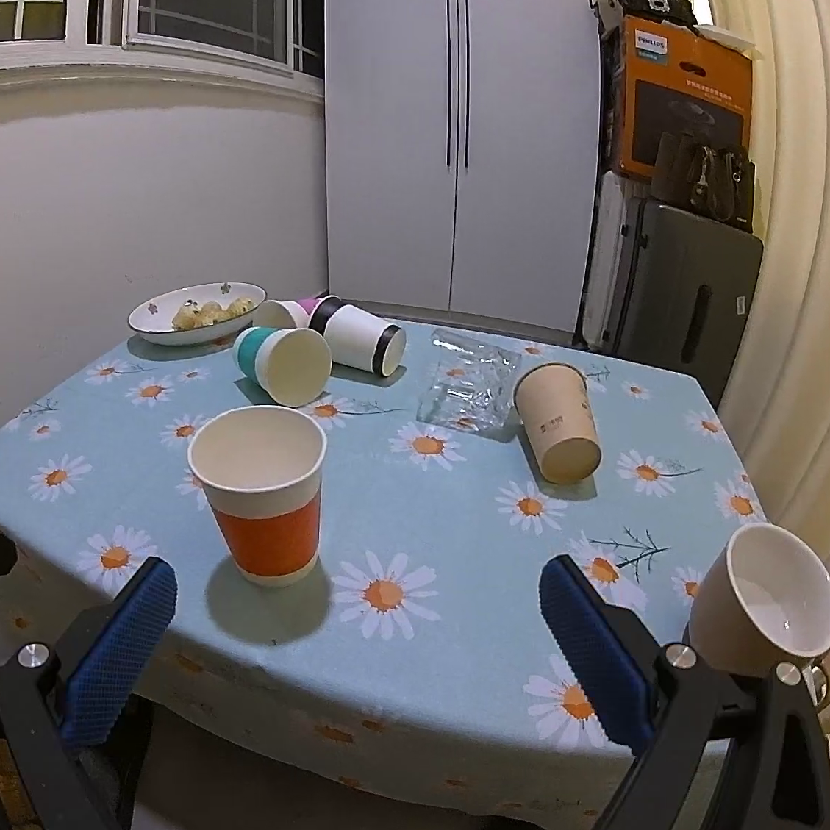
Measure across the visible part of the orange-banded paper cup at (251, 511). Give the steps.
Actual span ≈ 10.3 cm
Opposite edges: (246, 577), (260, 406)
Apparent span = √((260 - 246)² + (577 - 406)²) = 172 px
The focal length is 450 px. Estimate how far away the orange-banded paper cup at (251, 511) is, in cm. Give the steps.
Depth = focal length · actual span / apparent span = 450 · 10.3 / 172 = 26.9 cm
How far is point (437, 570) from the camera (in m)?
0.272
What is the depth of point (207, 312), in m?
0.552
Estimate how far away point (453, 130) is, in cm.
128.1
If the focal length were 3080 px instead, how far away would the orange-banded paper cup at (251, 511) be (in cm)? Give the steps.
Depth = focal length · actual span / apparent span = 3080 · 10.3 / 172 = 184.4 cm
